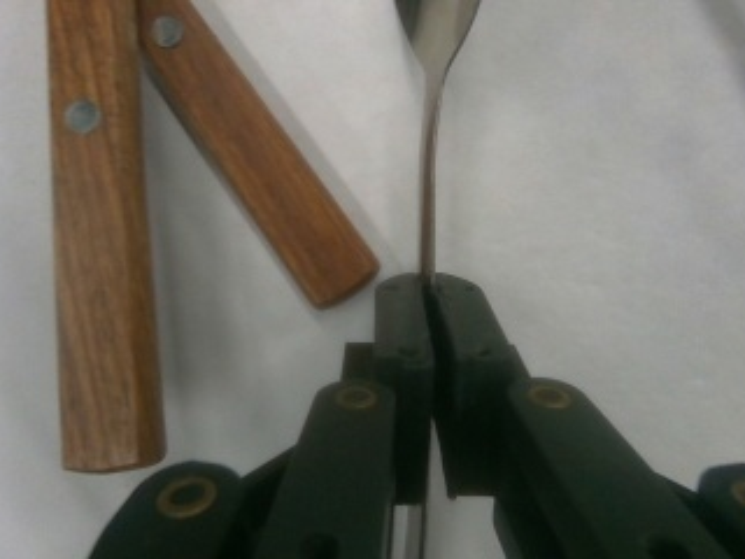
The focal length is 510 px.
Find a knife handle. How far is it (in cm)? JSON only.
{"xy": [105, 329], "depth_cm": 8.6}
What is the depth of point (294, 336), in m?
0.112
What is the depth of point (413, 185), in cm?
11.1
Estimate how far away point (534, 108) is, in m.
0.110
